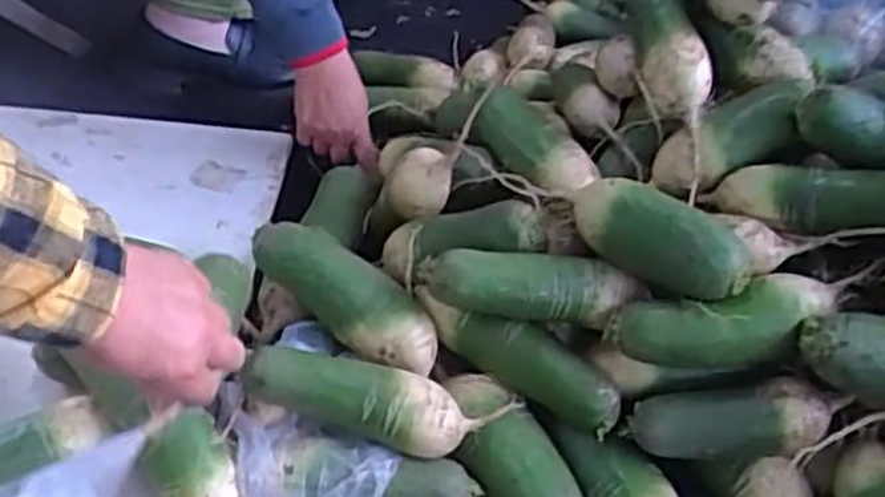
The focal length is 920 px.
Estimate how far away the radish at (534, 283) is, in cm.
73.8
